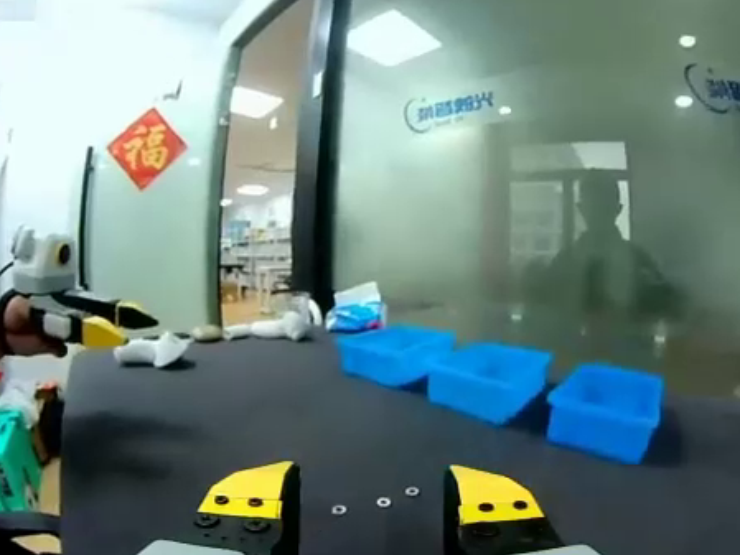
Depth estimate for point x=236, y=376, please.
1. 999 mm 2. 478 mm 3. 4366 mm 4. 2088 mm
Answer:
2. 478 mm
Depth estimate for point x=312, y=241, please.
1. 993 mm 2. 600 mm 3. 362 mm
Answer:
1. 993 mm
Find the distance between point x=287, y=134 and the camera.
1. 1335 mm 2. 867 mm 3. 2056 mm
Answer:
1. 1335 mm
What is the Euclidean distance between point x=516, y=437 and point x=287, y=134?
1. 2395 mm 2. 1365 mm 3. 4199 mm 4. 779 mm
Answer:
2. 1365 mm
